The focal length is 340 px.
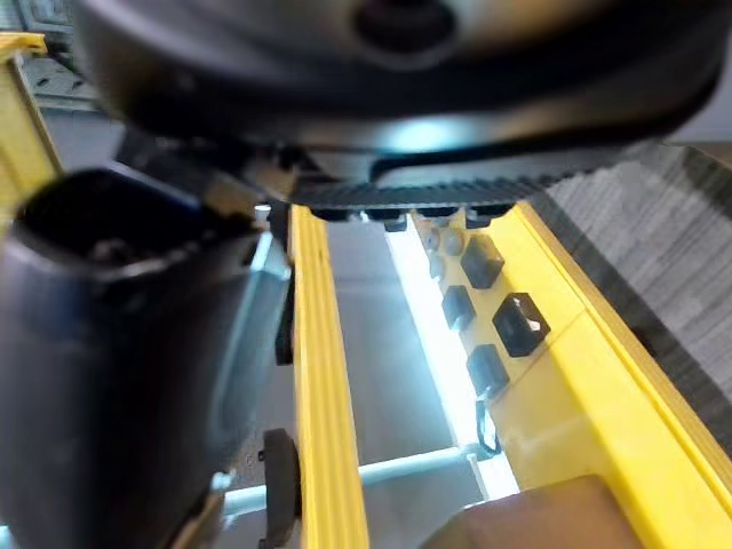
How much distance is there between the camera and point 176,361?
5.4cm

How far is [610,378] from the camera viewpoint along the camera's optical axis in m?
0.579

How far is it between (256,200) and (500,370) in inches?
34.78

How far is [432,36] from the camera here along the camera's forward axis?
0.044 metres

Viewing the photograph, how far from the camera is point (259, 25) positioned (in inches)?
1.66

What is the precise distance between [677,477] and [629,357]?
17.2 cm

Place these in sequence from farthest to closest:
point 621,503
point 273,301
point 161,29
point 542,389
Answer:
point 542,389 → point 621,503 → point 273,301 → point 161,29

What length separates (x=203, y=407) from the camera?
0.207ft

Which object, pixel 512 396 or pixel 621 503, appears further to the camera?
pixel 512 396

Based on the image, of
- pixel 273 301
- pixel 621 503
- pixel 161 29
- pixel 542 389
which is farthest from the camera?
pixel 542 389

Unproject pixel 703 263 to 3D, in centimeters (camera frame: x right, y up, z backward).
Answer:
(61.0, 3.2, -63.3)

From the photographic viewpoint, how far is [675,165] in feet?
2.199

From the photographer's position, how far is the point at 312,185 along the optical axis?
0.208 feet

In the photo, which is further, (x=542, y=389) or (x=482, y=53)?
(x=542, y=389)

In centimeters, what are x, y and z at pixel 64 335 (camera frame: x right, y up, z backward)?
(-3.8, -0.7, -4.3)

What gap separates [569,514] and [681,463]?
187 mm

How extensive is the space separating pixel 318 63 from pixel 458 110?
0.020m

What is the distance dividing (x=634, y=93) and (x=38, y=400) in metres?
0.091

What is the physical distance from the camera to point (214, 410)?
6.6 centimetres

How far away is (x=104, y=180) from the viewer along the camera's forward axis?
0.049 meters

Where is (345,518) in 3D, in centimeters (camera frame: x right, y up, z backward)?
(-2.5, -22.4, -32.8)
